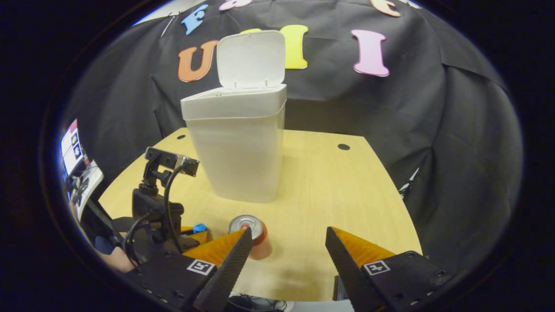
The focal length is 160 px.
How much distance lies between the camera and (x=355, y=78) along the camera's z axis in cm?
53.9

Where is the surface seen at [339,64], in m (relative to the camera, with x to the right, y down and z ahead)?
(0.258, -0.465, 0.527)

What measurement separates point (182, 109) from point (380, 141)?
2.754ft

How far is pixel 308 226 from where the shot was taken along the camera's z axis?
1.038 ft

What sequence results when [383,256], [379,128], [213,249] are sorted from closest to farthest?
[383,256] < [213,249] < [379,128]

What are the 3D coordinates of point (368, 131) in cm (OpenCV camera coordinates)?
(45.7, -15.0, 67.9)

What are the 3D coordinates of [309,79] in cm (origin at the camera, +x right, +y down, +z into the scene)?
(13.5, -39.3, 61.2)

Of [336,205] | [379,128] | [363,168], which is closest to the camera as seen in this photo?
[336,205]

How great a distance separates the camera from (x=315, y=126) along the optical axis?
2.472 feet

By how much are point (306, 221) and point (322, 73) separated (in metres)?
0.657

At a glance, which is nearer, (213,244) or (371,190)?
(213,244)

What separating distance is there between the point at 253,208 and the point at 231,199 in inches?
2.90

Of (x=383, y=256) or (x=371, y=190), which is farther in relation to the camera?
(x=371, y=190)

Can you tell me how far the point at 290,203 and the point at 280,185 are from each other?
3.18 inches

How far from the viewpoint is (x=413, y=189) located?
683 mm

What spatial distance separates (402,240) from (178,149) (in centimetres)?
93.1

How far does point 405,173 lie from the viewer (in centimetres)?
69.6

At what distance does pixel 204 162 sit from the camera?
332mm

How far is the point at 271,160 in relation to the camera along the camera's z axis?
1.055 ft

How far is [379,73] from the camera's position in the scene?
0.464 meters

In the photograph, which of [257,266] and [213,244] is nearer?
[213,244]

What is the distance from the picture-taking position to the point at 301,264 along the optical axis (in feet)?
0.759

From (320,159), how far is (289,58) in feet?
1.761
